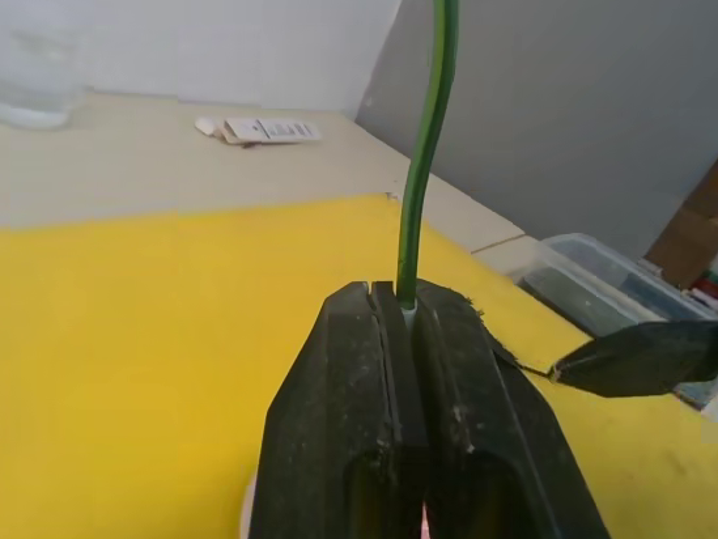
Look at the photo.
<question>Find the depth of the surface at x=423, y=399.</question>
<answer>about 6.9 cm</answer>
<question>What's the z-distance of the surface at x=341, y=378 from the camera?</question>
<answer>about 6.4 cm</answer>
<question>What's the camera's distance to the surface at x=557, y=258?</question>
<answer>about 49.2 cm</answer>
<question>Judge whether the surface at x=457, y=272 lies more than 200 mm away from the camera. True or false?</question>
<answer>true</answer>
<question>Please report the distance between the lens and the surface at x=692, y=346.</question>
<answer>about 17.7 cm</answer>
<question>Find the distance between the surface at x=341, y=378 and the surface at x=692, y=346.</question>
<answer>about 16.1 cm</answer>
